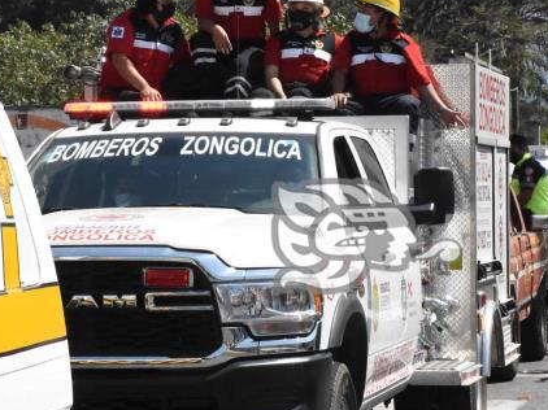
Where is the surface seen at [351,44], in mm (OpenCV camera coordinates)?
(511, -1061, 11204)

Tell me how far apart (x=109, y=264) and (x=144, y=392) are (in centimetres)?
62

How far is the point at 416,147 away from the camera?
35.4ft

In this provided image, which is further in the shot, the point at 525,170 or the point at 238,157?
the point at 525,170

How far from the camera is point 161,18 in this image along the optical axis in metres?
11.5

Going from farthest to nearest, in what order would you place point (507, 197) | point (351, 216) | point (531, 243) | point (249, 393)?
1. point (531, 243)
2. point (507, 197)
3. point (351, 216)
4. point (249, 393)

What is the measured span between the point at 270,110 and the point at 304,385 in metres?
2.47

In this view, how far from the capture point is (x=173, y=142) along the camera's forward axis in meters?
9.13

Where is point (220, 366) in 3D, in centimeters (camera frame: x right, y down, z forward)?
(-24, 71, 751)

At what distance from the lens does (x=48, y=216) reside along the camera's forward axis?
8.73m

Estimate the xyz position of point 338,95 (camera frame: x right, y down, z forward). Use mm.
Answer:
(395, -675, 10413)

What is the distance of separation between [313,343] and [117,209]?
5.15ft

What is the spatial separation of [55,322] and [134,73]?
5193mm

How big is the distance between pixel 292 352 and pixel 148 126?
221cm

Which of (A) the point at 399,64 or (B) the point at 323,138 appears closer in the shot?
(B) the point at 323,138

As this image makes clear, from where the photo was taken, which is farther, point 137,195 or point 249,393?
point 137,195

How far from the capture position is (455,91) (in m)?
11.3

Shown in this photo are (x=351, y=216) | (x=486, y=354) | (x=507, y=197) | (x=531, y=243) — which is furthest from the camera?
(x=531, y=243)

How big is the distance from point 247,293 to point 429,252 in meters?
3.27

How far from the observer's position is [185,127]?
9.22 meters

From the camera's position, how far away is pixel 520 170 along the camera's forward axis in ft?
57.6

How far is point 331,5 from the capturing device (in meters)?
45.8

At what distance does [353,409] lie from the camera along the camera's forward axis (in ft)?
27.2
